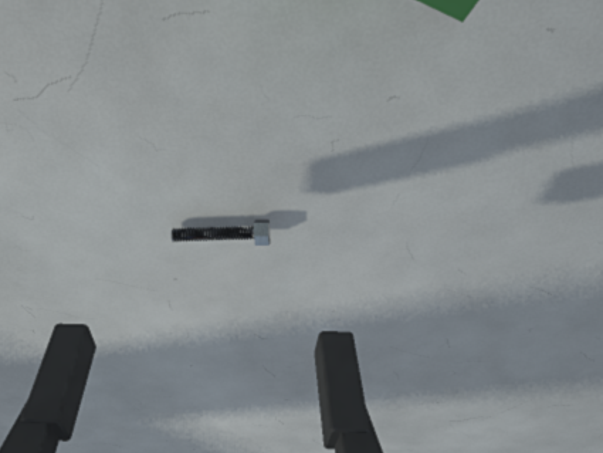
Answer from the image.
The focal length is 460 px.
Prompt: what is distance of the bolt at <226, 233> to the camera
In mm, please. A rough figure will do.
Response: 150 millimetres

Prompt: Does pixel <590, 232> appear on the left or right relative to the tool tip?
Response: right

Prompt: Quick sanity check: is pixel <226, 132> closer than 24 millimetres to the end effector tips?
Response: no

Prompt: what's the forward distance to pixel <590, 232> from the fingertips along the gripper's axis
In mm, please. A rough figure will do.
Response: 40 millimetres

